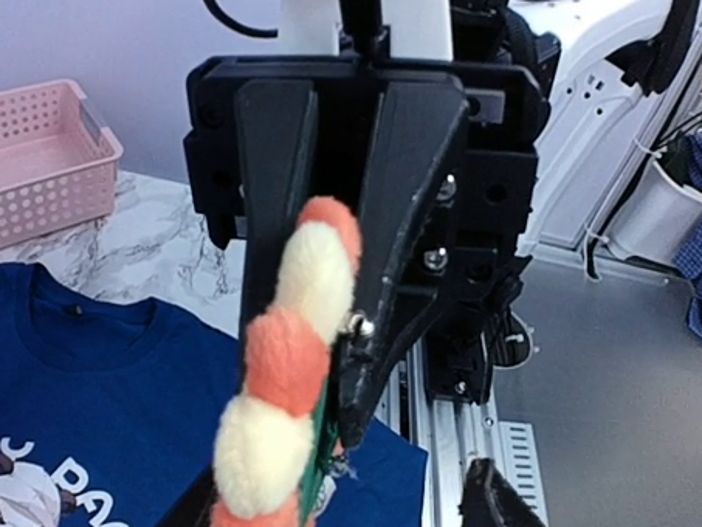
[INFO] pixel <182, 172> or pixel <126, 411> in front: pixel <126, 411>
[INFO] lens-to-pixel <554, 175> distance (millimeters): 439
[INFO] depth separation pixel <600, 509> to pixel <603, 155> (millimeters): 210
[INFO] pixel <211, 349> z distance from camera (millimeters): 467
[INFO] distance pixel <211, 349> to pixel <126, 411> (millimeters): 99
